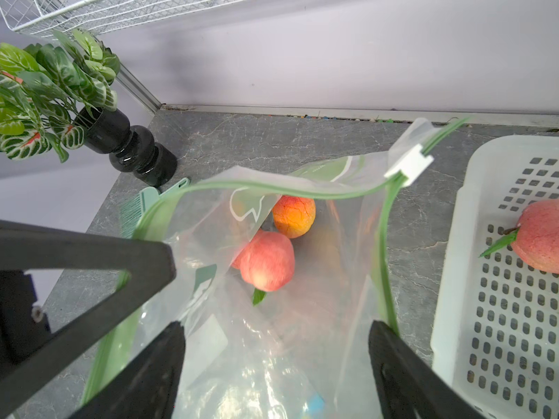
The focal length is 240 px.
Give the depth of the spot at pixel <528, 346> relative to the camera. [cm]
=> Depth: 24.7 cm.
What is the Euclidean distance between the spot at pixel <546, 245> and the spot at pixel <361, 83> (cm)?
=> Just about 30.5 cm.
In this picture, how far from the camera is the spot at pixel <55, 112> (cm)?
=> I'd say 34.4 cm.
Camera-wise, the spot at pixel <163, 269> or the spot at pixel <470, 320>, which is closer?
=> the spot at pixel <163, 269>
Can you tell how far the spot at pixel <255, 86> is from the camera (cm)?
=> 49.5 cm or so.
